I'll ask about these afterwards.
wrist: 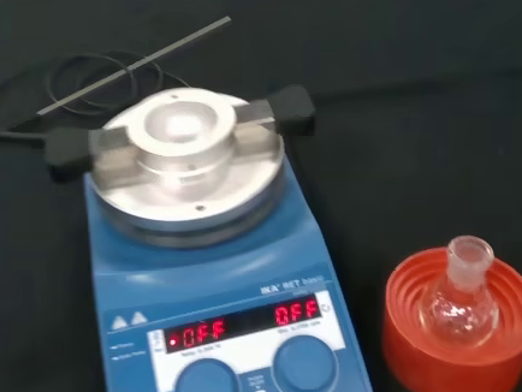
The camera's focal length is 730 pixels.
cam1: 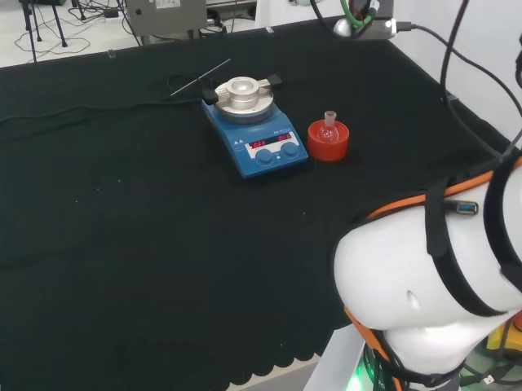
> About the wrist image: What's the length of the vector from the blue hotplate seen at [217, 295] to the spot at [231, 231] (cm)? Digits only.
4.7
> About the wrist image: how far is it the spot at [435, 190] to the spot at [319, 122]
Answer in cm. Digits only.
13.5
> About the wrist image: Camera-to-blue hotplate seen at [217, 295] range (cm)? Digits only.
48.3
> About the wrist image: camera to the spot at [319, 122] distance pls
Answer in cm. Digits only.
69.8
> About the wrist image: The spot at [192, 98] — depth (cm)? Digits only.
53.6
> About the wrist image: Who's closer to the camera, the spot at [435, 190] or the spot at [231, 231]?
spot at [231, 231]
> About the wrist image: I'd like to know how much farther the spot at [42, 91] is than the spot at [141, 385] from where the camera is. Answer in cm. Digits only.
29.9
